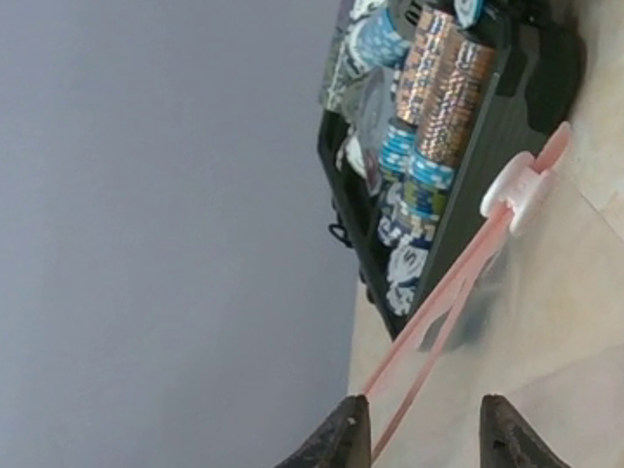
**Order the spot at (377, 335) and the spot at (271, 274) by distance to the camera: which is closest? Format: JSON**
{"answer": "spot at (377, 335)"}

**Based on this photo, what's the distance between the spot at (271, 274) and the spot at (377, 335) in inches? Format: JSON**
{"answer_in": 6}

**Identify the one closer to the camera: the spot at (274, 169) or the spot at (455, 141). Format: JSON**
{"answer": "spot at (455, 141)"}

**How far is the spot at (146, 427) from where the picture was taken in inches? Format: JSON**
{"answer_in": 29}

**Depth reading at the spot at (623, 377) in inches? Format: JSON**
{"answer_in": 12}

**What distance is there between the spot at (623, 377) and the spot at (200, 23) in inches? Format: JSON**
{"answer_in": 23}

**distance from camera to the spot at (200, 23) in inches? Format: JSON**
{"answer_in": 31}

**Judging from the image, how far is the spot at (274, 169) from the spot at (455, 141) in inches? Format: JSON**
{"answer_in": 15}

